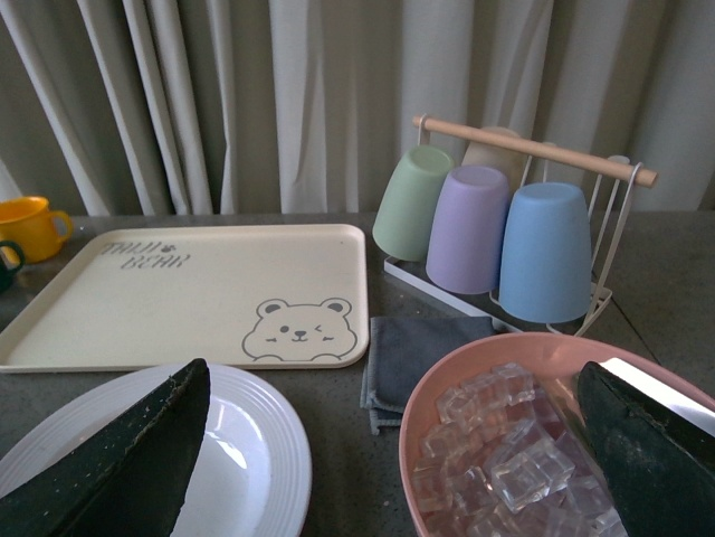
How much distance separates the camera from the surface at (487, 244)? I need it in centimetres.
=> 39.6
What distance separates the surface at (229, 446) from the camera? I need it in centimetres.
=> 33.8
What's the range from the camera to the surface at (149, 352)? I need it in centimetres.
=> 44.0
